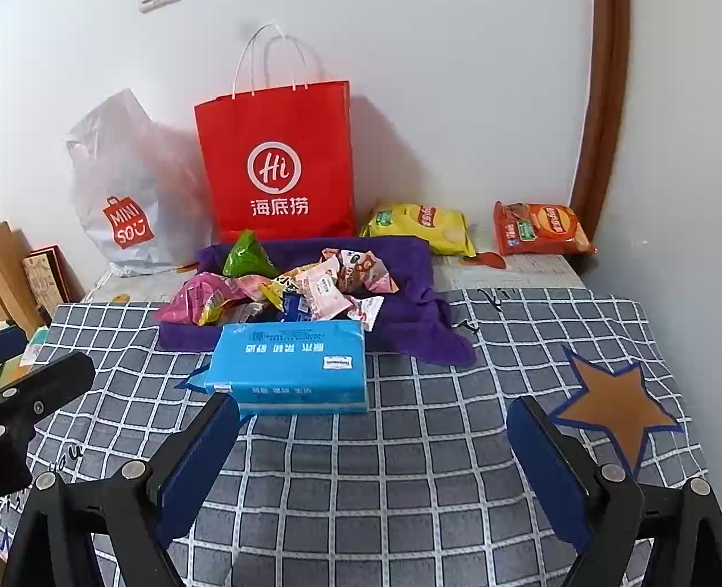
depth from camera for the red paper bag seen at (279, 164)
In cm, please. Don't use digits. Answer: Forty-nine centimetres
Which one is more distant from the lens: the blue tissue pack seen at (293, 364) or the surface at (455, 303)? Answer: The surface at (455, 303)
What depth does the camera see the surface at (492, 131) at? In cm, please. Don't use digits. Answer: Fifty-six centimetres
Let me know the depth of the white MINISO plastic bag seen at (128, 193). In cm, please. Don't use digits. Answer: Forty-five centimetres
Check whether the purple towel seen at (418, 312) lies at a greater depth than the orange chip bag seen at (541, 230). Answer: Nope
The yellow chip bag seen at (421, 227) and the surface at (447, 586): which of them is farther from the lens? Answer: The yellow chip bag seen at (421, 227)
